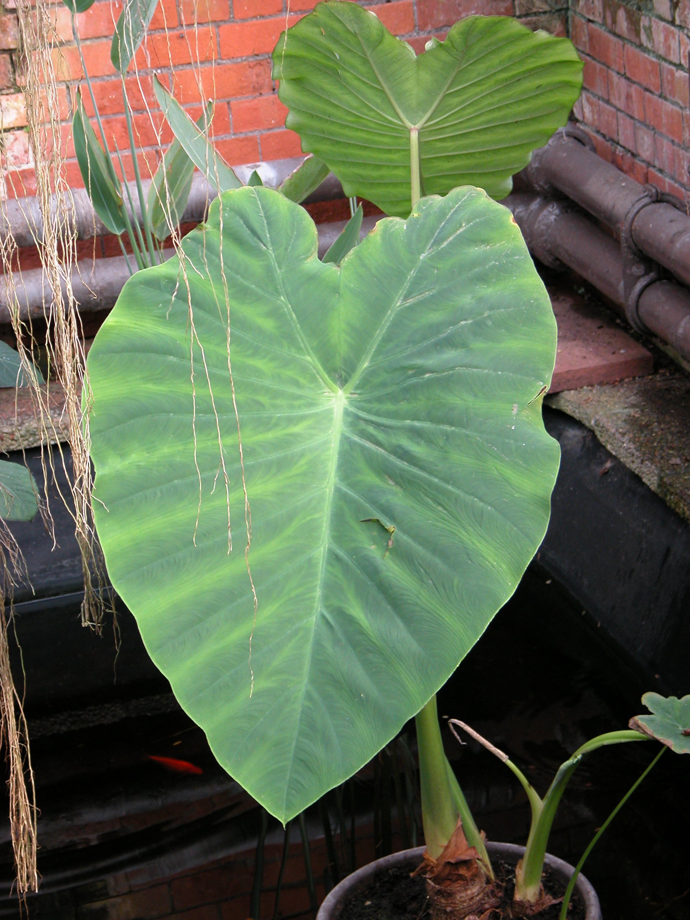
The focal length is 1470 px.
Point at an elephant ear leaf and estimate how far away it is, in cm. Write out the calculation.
Position in the image: (322, 471)
Endpoints: (258, 797), (382, 222)
Size in the image = sqrt((382 - 258)**2 + (797 - 222)**2) = 588 px
True size ~ 62.3 cm
Distance from the camera = focal length * true size / size in the image = 1470 * 62.3 / 588 = 155.8 cm
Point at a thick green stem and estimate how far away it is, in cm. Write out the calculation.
Position in the image: (442, 791)
Endpoints: (421, 710), (491, 878)
Size in the image = sqrt((491 - 421)**2 + (878 - 710)**2) = 182 px
True size ~ 21.2 cm
Distance from the camera = focal length * true size / size in the image = 1470 * 21.2 / 182 = 171.2 cm
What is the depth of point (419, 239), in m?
1.622
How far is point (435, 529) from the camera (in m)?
1.533
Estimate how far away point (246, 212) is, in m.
1.631
